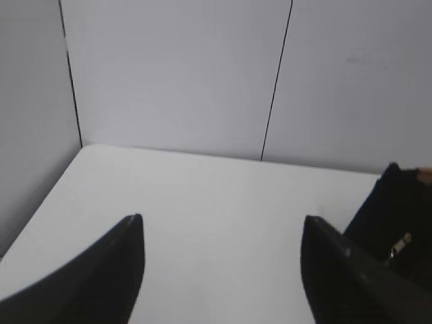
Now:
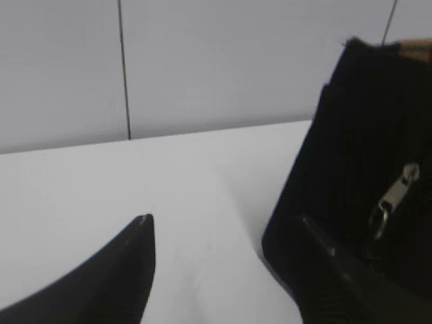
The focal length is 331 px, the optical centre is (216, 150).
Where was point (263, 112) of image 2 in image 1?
[350, 156]
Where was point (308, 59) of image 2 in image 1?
[393, 128]
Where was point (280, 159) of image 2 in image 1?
[350, 194]
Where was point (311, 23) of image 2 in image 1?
[399, 106]
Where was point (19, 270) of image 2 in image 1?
[202, 215]
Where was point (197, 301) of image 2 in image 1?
[282, 254]
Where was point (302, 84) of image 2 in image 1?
[384, 143]
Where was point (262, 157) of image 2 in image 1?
[339, 189]
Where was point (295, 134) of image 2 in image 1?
[369, 178]
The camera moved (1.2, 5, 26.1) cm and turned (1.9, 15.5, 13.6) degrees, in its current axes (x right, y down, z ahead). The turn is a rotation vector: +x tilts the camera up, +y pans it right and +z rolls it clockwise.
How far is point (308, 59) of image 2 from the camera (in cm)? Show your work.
Same point in image 1: (393, 128)
Lens distortion: small
Without the rotation = (393, 128) rotated by (-1.9, -15.5, -13.6) degrees = (283, 113)
Shift in y = 113 - 59 = 54 px
Pixels from centre = 113 - 150 = -37 px
Depth = (focal length * move down - pixels from centre * move ahead) / shift = (331 * 5 - (-37) * 26.1) / 54 = (1655 - (-965.7)) / 54 = 2620.7 / 54 = 48.5 cm
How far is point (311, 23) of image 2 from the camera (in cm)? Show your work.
Same point in image 1: (399, 106)
Lens distortion: small
Without the rotation = (399, 106) rotated by (-1.9, -15.5, -13.6) degrees = (283, 93)
Shift in y = 93 - 23 = 70 px
Pixels from centre = 93 - 150 = -57 px
Depth = (focal length * move down - pixels from centre * move ahead) / shift = (331 * 5 - (-57) * 26.1) / 70 = (1655 - (-1487.7)) / 70 = 3142.7 / 70 = 44.9 cm
